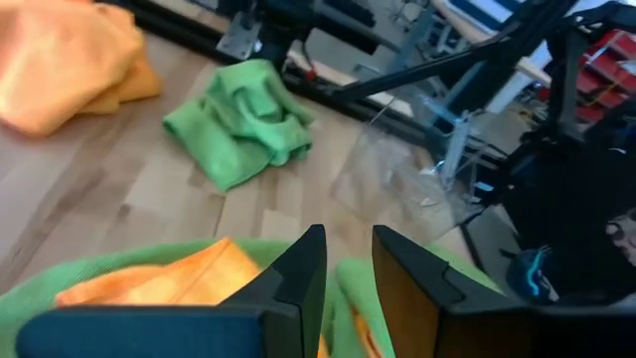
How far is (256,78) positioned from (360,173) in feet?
0.684

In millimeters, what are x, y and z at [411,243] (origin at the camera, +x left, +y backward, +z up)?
(-26, -90, -17)

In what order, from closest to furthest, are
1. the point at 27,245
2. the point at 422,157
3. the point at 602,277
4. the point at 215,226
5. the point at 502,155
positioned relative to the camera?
the point at 27,245 → the point at 215,226 → the point at 422,157 → the point at 502,155 → the point at 602,277

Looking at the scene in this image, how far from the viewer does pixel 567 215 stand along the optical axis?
2087mm

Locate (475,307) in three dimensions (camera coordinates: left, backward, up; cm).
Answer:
(-2.7, -5.7, -2.2)

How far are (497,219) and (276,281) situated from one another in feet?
9.029

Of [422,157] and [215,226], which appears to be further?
[422,157]

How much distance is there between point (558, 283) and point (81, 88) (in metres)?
2.539

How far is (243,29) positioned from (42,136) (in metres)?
0.403

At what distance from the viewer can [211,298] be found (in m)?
0.206

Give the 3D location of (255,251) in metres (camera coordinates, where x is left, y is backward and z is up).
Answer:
(0.055, -0.273, -0.058)

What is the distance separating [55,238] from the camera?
0.251m

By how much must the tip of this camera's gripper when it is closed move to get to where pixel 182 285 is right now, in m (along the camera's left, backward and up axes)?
(0.100, -0.098, -0.048)

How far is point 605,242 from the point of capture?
1.845m

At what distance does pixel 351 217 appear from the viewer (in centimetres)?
41.9

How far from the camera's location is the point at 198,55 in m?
0.518

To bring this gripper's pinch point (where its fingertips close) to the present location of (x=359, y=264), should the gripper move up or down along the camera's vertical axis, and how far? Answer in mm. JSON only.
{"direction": "down", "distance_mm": 61}

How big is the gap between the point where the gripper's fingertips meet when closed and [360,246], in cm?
29.0

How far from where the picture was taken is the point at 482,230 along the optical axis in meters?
2.246

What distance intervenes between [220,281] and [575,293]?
7.703 feet

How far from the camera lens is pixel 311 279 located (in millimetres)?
69

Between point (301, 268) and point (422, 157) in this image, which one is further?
point (422, 157)

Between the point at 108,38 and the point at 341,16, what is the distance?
59.9 centimetres

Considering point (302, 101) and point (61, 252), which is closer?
point (61, 252)

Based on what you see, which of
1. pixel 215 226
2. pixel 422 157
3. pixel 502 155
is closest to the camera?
pixel 215 226

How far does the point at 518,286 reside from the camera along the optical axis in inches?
75.15

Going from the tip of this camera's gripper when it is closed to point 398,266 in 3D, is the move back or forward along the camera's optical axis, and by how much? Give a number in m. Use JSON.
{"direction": "back", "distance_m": 0.031}
